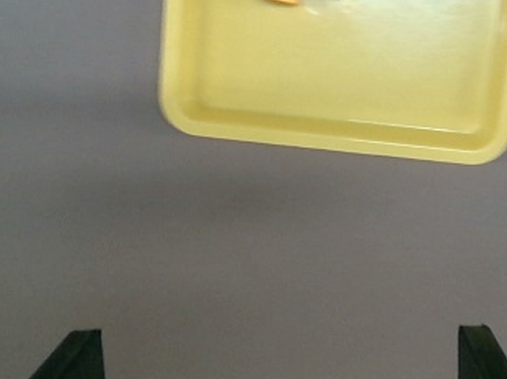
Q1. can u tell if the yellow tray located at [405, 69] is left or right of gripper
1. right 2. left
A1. 1. right

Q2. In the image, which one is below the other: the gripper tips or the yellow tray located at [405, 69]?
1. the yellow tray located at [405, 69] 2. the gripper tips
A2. 2. the gripper tips

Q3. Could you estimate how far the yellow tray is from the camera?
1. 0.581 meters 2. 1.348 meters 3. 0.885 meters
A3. 1. 0.581 meters

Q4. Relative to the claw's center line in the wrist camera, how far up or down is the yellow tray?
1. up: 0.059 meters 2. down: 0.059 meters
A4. 1. up: 0.059 meters

